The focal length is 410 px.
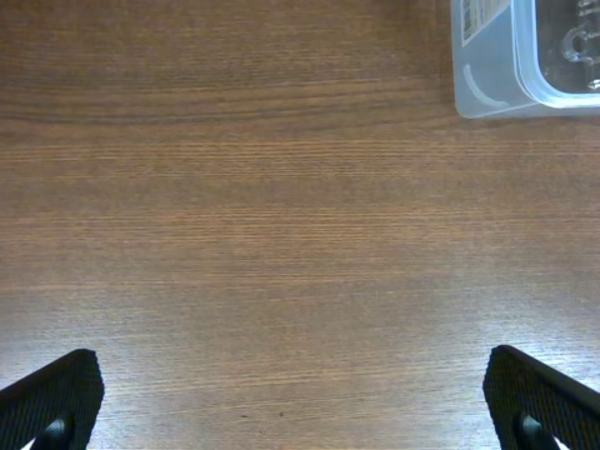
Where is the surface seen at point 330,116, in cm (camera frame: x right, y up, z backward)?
(2.0, 7.1, -26.9)

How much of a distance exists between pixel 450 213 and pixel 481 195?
2.5 cm

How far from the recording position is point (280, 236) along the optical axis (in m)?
0.274

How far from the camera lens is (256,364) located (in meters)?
0.280

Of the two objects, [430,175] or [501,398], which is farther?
[430,175]

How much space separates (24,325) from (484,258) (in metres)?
0.318

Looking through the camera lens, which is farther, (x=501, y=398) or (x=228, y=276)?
(x=228, y=276)

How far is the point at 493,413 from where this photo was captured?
9.4 cm

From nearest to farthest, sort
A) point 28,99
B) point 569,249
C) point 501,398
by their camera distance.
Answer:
point 501,398 < point 28,99 < point 569,249

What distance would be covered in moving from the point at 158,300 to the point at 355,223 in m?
0.144

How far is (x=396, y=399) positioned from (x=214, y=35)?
0.908 ft

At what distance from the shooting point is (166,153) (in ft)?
0.875

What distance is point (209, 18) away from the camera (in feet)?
0.858

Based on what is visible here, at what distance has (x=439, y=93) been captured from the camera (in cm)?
27.1

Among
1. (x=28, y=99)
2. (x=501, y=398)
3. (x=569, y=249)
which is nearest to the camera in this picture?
(x=501, y=398)

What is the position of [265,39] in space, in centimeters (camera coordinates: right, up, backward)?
(-2.2, 12.1, -26.4)

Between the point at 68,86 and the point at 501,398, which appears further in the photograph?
the point at 68,86

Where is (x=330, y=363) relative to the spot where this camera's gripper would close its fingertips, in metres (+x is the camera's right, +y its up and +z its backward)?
(0.023, -0.062, -0.187)

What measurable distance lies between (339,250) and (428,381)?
0.372ft

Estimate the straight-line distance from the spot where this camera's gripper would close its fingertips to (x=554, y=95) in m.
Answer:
0.171

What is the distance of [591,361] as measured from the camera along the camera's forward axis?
29.0cm

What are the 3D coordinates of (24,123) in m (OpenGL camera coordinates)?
(-0.180, 0.067, -0.261)

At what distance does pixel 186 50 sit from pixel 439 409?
0.986ft

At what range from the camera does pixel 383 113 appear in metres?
0.270

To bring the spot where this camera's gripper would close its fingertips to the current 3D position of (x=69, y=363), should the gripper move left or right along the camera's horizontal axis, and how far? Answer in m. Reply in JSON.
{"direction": "left", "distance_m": 0.046}

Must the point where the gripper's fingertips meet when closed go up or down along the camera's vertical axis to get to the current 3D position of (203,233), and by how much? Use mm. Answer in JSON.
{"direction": "up", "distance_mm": 29}

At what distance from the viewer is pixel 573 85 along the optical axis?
0.274 meters
